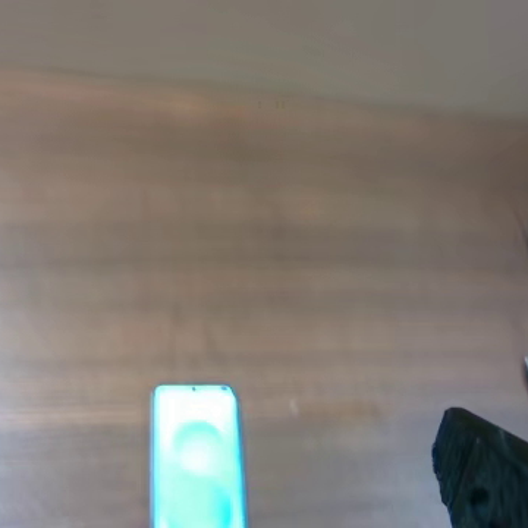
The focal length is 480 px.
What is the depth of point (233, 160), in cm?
53.2
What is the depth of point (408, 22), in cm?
51.5
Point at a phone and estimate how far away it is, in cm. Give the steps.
Location: (198, 483)
Edge pixels: (151, 456), (241, 456)
Size in pixels = 241 - 151 = 90 px
Real size ≈ 7.2 cm
Depth = focal length · real size / size in pixels = 480 · 7.2 / 90 = 38.4 cm
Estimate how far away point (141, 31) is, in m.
0.50
